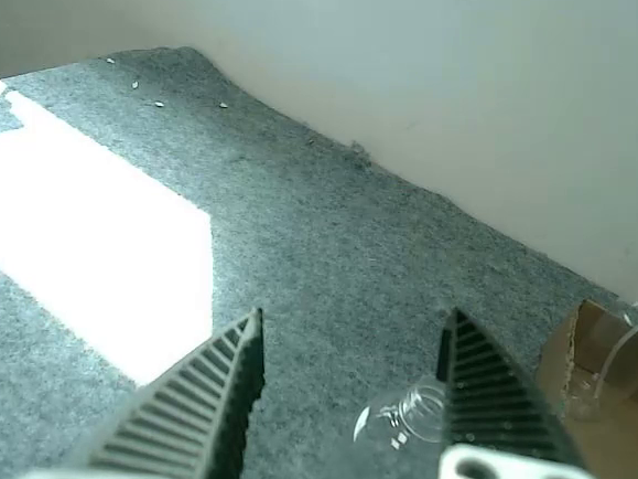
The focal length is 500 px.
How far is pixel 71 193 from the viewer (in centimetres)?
37.3

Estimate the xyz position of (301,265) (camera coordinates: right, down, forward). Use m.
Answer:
(-0.014, 0.020, 0.381)

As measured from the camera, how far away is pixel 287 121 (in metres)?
0.556

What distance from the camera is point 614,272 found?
468mm

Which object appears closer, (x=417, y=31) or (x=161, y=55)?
(x=417, y=31)

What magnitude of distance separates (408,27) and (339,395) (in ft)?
1.113

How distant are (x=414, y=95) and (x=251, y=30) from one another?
199mm

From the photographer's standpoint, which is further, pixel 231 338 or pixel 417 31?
pixel 417 31

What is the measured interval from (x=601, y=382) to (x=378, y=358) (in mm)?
174

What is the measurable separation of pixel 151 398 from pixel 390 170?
468 mm

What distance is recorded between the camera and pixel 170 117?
493 millimetres

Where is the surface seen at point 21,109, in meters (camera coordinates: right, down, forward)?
(-0.261, -0.113, 0.436)

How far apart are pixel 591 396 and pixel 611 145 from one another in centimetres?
20.9

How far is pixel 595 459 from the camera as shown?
0.316m

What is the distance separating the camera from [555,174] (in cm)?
45.5

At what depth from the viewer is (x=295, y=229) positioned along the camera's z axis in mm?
414

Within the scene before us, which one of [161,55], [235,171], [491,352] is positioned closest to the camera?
[491,352]

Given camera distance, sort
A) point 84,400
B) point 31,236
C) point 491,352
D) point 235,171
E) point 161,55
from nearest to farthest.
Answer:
point 491,352
point 84,400
point 31,236
point 235,171
point 161,55

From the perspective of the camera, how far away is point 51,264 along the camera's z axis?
31.8 cm

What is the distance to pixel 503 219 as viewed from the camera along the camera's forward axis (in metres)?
0.499

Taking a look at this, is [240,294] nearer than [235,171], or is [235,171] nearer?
[240,294]

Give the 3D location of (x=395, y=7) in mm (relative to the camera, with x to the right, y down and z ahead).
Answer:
(70, -213, 459)

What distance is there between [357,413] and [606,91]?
32.6cm
